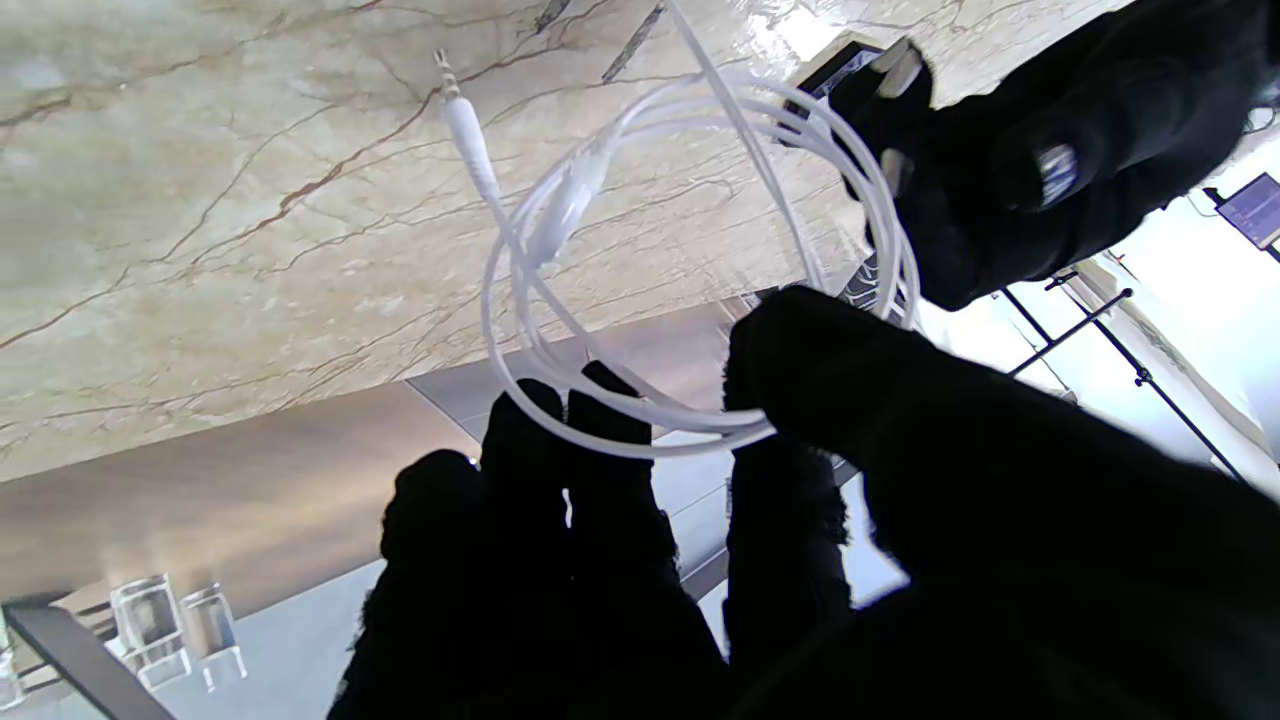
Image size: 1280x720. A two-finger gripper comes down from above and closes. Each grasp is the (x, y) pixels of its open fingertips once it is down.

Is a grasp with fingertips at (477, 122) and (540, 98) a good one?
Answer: No

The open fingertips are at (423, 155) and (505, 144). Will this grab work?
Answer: Yes

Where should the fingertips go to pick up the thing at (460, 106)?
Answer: [[428, 137], [495, 115]]

